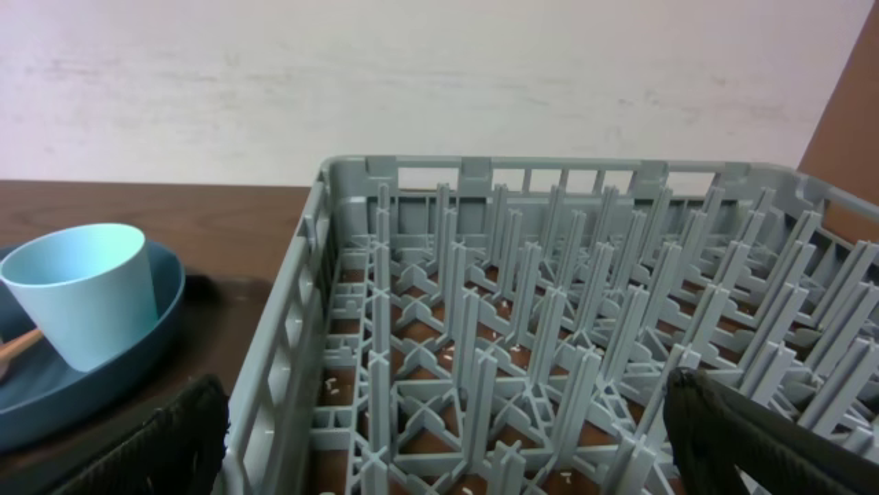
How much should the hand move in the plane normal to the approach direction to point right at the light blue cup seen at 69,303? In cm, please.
Left by 21.9 cm and down by 6.9 cm

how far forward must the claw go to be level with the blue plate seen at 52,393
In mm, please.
Approximately 109 mm

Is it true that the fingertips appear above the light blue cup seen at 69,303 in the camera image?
No

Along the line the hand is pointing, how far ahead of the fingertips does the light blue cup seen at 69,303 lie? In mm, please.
Approximately 152 mm

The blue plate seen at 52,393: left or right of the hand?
Left

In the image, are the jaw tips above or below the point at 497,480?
Above

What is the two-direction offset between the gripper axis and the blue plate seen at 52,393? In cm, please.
Left by 20.5 cm and down by 9.9 cm

